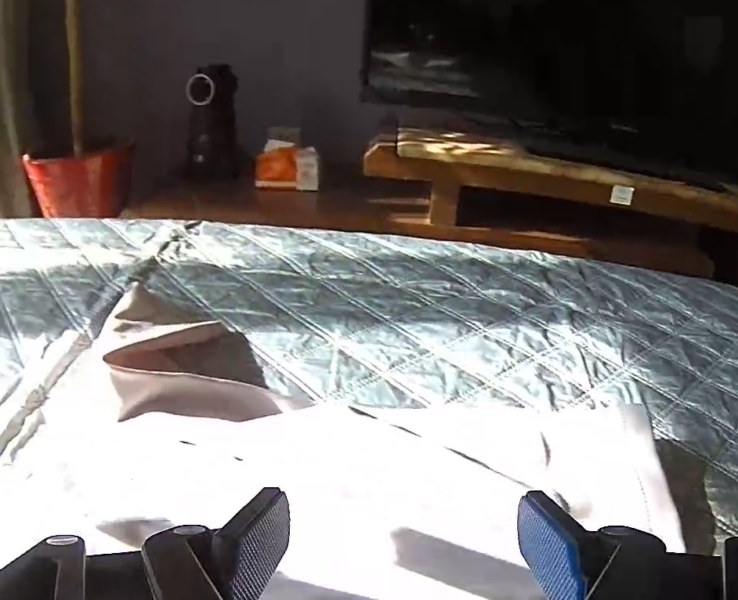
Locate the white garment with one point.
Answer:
(410,469)

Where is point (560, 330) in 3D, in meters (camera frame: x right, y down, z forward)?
(0.144, 0.021, 0.425)

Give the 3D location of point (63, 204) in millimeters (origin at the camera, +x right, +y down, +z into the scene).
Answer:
(-612, -206, 1054)

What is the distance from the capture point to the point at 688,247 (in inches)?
40.44

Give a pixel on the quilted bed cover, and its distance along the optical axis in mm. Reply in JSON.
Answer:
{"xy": [566, 328], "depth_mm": 428}

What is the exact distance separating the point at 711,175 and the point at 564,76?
0.40 m

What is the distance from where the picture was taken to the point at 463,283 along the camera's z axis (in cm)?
48.7

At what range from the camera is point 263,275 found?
489 millimetres

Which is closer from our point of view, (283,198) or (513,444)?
(513,444)

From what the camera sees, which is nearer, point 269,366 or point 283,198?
point 269,366

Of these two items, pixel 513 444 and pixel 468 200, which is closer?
pixel 513 444

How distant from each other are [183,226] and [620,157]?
877 mm

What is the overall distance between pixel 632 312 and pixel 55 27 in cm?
121.6

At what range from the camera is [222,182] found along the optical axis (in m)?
1.17

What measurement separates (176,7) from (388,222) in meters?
0.64

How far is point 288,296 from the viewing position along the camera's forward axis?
454 millimetres

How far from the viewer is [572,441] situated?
31.2 centimetres

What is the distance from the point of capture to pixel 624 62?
100.1 centimetres

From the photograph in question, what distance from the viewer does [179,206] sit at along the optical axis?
107.5 cm
